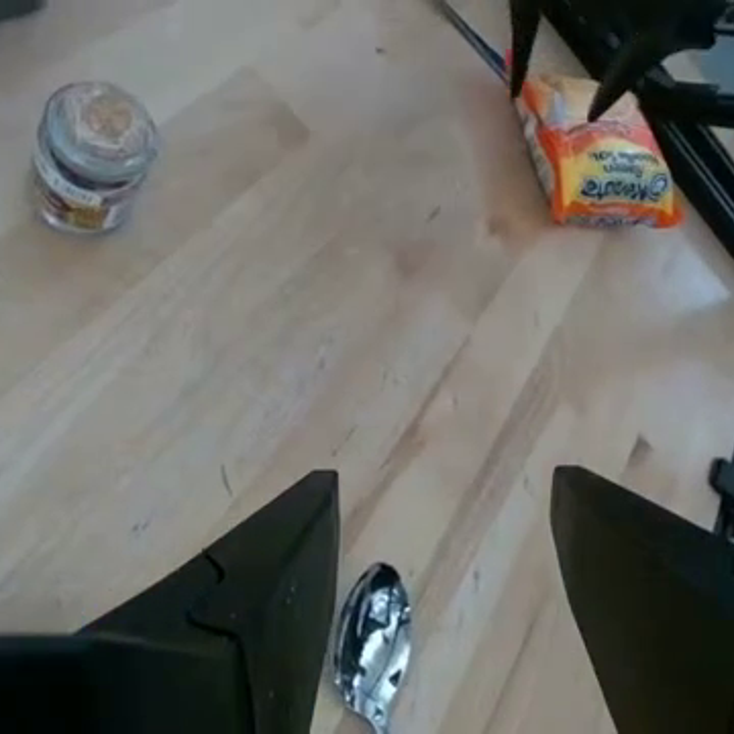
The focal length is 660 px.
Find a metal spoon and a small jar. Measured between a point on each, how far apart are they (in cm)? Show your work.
Metal spoon: pixel (372, 633), depth ~ 26.9 cm
Small jar: pixel (96, 141), depth ~ 23.0 cm
Offset across the image ~ 21.0 cm
Depth offset = 26.9 - 23.0 = 3.9 cm
Straight-line distance = sqrt(offset across the image**2 + depth offset**2) = sqrt(21.0**2 + 3.9**2) = 21.4 cm
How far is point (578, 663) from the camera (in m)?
0.354
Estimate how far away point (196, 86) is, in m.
0.328
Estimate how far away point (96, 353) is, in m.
0.264
